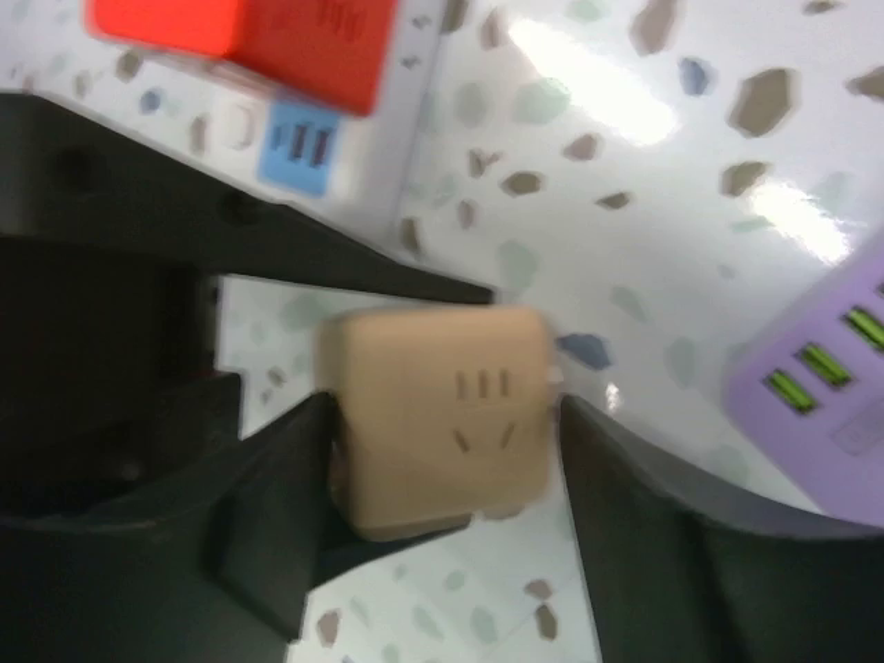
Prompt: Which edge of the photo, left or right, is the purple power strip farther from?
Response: Left

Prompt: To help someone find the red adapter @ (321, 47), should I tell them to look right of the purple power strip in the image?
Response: No

